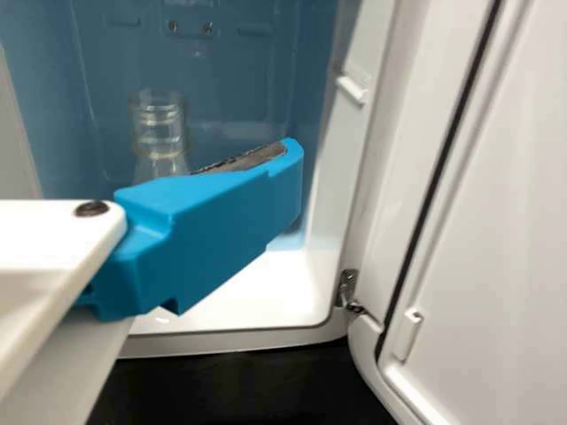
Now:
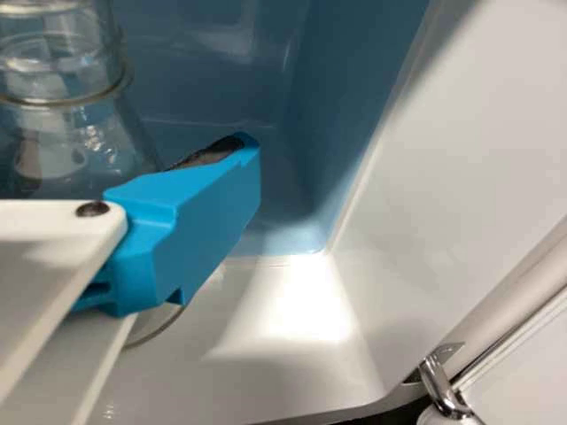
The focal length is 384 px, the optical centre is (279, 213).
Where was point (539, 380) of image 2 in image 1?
[379, 271]
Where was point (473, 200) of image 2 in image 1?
[340, 185]
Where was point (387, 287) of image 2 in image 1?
[324, 250]
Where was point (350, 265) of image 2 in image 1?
[312, 248]
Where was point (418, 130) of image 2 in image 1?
[327, 159]
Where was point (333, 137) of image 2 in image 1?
[304, 176]
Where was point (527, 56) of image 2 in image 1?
[345, 119]
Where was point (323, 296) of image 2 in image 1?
[299, 271]
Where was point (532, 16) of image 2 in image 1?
[344, 103]
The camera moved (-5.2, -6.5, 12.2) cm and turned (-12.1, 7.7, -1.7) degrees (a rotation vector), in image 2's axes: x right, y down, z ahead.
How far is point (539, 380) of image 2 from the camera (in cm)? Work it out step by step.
Same point in image 1: (379, 271)
Lens distortion: small
Without the rotation = (379, 271) rotated by (12.1, -7.7, 1.7) degrees = (324, 191)
Parallax in x = 324 - 539 = -215 px
Pixels from centre = 324 - 279 = 45 px
Depth = (focal length * move right - pixels from centre * move ahead) / parallax = (384 * (-5.2) - 45 * 12.2) / (-215) = (-1996.8 - 549) / (-215) = -2545.8 / (-215) = 11.8 cm
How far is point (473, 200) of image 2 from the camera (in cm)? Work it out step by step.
Same point in image 1: (340, 185)
Lens distortion: small
Without the rotation = (340, 185) rotated by (12.1, -7.7, 1.7) degrees = (291, 103)
Parallax in x = 291 - 473 = -182 px
Pixels from centre = 291 - 279 = 12 px
Depth = (focal length * move right - pixels from centre * move ahead) / parallax = (384 * (-5.2) - 12 * 12.2) / (-182) = (-1996.8 - 146.4) / (-182) = -2143.2 / (-182) = 11.8 cm
